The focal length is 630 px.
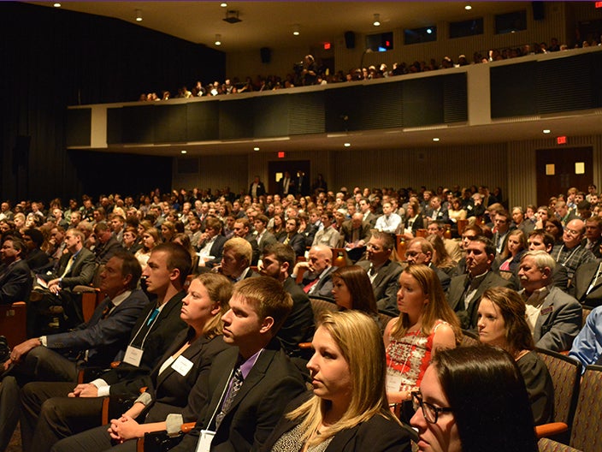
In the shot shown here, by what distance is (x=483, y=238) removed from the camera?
178 inches

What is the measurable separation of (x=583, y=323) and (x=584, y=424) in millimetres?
1278

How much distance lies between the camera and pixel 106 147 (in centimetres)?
1718

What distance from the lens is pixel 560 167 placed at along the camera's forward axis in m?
14.7

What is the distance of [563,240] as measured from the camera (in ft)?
19.4

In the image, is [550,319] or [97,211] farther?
[97,211]

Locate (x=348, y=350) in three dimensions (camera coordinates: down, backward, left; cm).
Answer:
(36, -184, -14)

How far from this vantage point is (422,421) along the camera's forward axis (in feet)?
4.44

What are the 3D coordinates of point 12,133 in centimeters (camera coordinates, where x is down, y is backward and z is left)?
(-235, -1649, 738)

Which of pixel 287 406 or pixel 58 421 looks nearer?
pixel 287 406

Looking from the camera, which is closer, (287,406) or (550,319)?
(287,406)

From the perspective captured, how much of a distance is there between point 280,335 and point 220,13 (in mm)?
13729

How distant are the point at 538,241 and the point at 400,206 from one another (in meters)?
8.01

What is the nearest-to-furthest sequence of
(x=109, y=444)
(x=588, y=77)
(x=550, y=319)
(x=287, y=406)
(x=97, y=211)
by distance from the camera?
(x=287, y=406), (x=109, y=444), (x=550, y=319), (x=588, y=77), (x=97, y=211)

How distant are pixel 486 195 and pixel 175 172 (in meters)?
11.0

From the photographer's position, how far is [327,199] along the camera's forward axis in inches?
563

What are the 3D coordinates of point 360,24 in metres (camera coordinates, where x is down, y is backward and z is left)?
(-5.39, -16.85, -1.60)

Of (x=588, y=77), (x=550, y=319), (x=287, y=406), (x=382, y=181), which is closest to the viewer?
(x=287, y=406)

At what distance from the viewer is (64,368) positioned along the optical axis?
3.62 metres

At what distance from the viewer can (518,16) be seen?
15.4 metres

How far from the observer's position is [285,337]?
12.8 feet

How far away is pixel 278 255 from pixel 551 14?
13.2m

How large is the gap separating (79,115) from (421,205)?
387 inches
